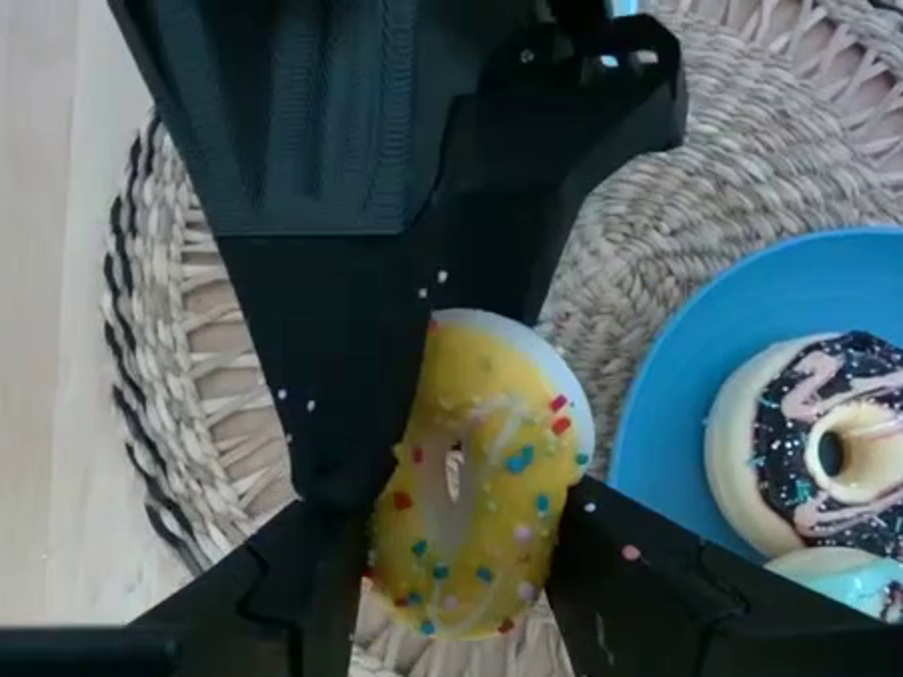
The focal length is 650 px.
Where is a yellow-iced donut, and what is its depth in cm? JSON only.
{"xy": [475, 481], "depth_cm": 8.5}
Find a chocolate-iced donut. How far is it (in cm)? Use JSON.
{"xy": [835, 445], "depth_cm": 21.6}
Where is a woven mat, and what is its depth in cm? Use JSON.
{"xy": [699, 221], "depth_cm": 25.5}
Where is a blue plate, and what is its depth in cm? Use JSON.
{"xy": [679, 401], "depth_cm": 22.1}
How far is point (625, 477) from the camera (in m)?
0.21
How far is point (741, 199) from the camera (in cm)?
25.7
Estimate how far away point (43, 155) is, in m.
0.25
